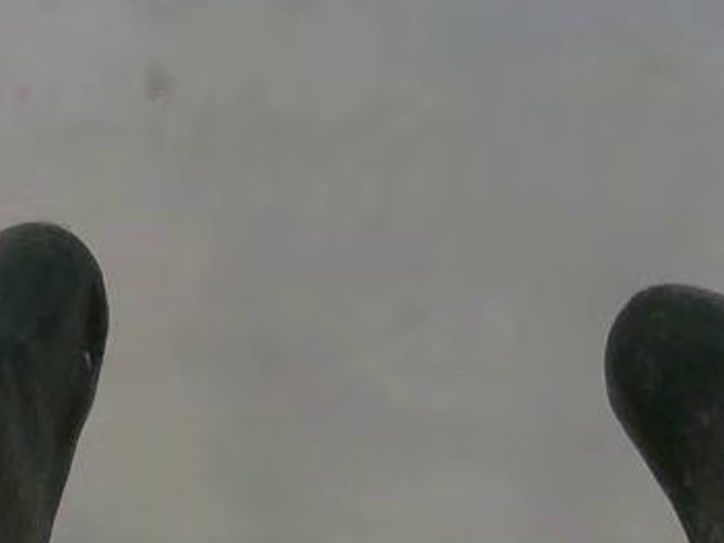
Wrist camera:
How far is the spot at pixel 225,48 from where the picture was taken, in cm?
56 centimeters
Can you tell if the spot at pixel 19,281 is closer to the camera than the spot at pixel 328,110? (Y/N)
Y
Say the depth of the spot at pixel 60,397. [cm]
9 centimeters
